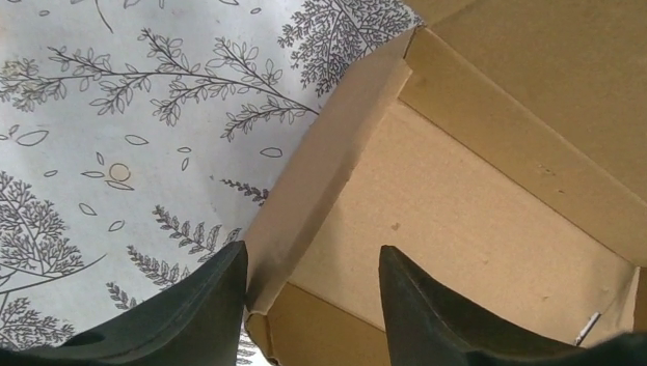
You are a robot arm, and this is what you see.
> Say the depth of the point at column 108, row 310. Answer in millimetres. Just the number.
180
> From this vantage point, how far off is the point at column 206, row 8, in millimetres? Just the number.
165
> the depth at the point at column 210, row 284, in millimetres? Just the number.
104
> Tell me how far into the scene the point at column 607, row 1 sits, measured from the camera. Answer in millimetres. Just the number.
88
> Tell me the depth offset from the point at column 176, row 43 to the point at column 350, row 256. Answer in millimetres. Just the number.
29
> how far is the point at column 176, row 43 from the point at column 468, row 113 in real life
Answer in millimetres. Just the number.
110
